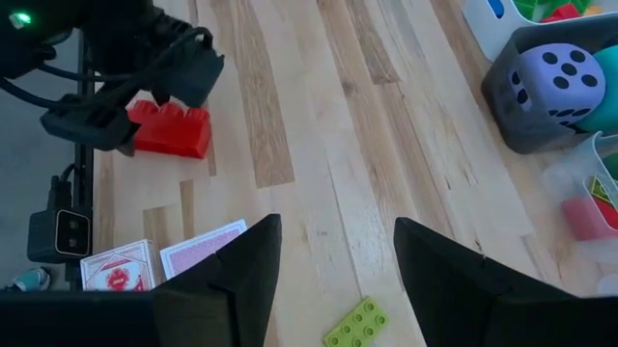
depth reading for the spot at 577,187: 0.344m
depth reading for the spot at 188,47: 0.277m
depth reading for the spot at 31,149: 1.235m
depth reading for the spot at 515,159: 0.397m
depth reading for the spot at 330,252: 0.346m
depth reading for the spot at 442,323: 0.075m
the spot at 407,30 depth estimate: 0.465m
